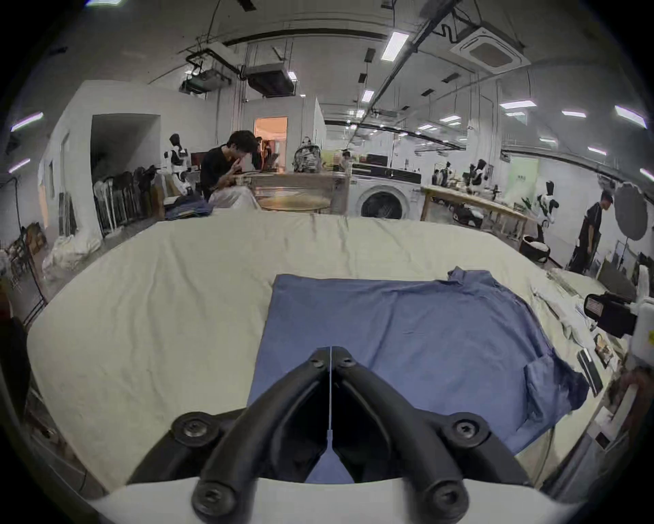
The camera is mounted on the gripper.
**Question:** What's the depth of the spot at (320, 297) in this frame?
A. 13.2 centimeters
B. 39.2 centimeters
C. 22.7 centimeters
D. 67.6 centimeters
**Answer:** B. 39.2 centimeters

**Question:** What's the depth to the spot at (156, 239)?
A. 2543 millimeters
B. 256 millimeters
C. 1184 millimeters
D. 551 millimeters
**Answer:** D. 551 millimeters

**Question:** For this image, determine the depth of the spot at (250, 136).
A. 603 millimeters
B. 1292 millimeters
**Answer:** B. 1292 millimeters

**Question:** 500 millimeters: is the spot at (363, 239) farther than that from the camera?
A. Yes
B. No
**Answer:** A. Yes

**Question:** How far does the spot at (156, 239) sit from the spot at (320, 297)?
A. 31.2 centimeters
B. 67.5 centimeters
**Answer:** B. 67.5 centimeters

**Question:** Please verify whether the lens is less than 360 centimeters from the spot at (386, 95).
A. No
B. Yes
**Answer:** A. No

